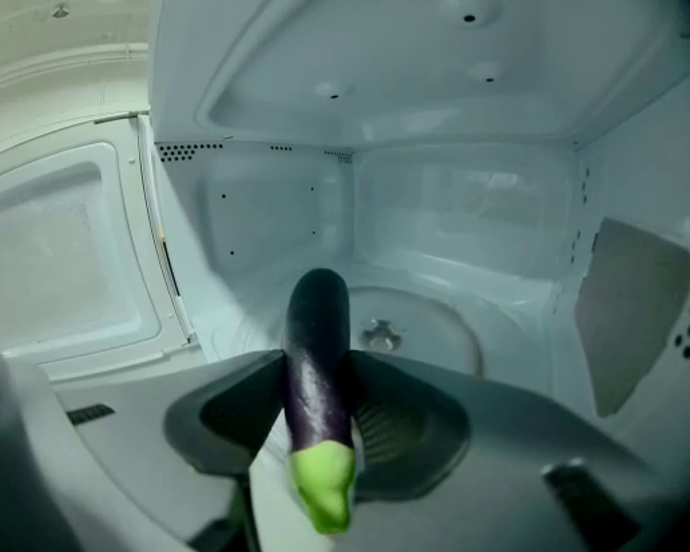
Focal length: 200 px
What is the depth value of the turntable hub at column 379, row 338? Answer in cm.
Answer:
17.1 centimeters.
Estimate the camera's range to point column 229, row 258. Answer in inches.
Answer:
7.5 inches.
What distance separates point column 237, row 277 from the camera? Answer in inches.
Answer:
8.0 inches.
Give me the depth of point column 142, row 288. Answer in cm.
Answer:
13.6 centimeters.
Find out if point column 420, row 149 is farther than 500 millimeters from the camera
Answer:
No.
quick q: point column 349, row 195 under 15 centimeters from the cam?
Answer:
No.
